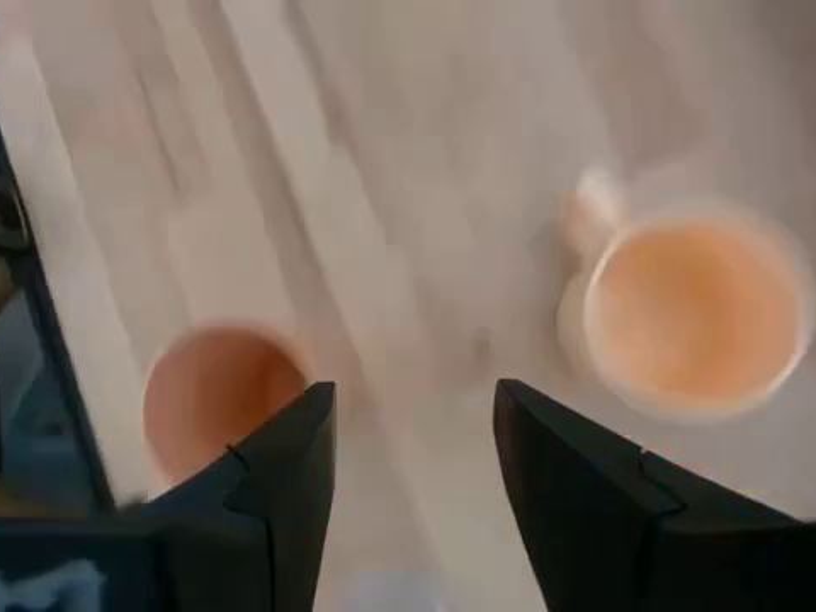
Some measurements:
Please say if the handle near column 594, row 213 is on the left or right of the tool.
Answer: That's right.
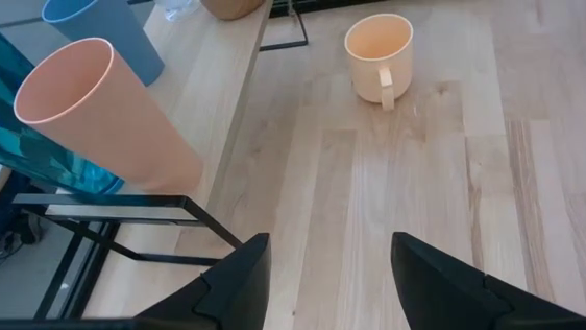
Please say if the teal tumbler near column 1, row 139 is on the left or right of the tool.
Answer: That's left.
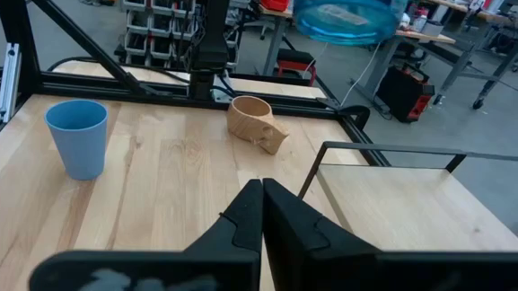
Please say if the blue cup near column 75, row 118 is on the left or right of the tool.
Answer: That's left.
